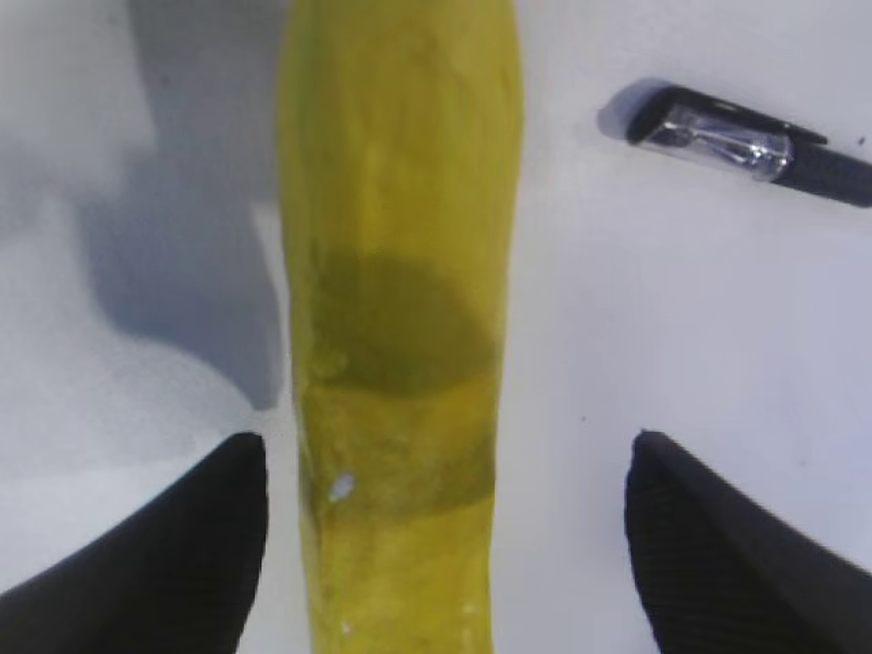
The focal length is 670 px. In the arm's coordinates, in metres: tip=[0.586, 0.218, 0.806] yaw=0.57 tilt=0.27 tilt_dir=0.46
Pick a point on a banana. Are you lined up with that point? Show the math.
Banana: at (402, 271)
Going straight down, the gripper lands at: (449, 481)
Error right in the picture: about -0.009 m
Error up in the picture: about 0.043 m
Picture right, in the arm's axes = (cos(yaw), sin(yaw)) = (cos(0.57), sin(0.57)) = (0.842, 0.540)
Picture up, in the arm's axes = (-sin(yaw), cos(yaw)) = (-0.540, 0.842)
Move = error right * picture right + error up * picture up = -0.009 * (0.842, 0.540) + 0.043 * (-0.540, 0.842) = (-0.031, 0.031) m
New position = tip + move = (0.586, 0.218) + (-0.031, 0.031) = (0.555, 0.249) m
Length of the move = sqrt((-0.031)^2 + 0.031^2) = 0.044 m
Lined up (within 0.02 m)? 0.044 >= 0.02, so no
